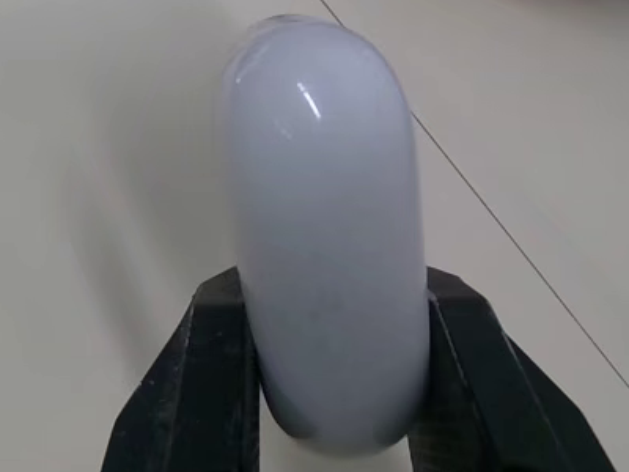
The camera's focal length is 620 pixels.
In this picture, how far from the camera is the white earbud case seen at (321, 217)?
The white earbud case seen at (321, 217) sits about 6.5 cm away.

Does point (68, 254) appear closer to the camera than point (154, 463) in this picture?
No.

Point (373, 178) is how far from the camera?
Depth: 6.6 cm.

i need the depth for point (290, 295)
Somewhere near 6.8 cm.

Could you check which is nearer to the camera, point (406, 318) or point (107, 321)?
That would be point (406, 318).

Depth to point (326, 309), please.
I'd estimate 6.7 cm.

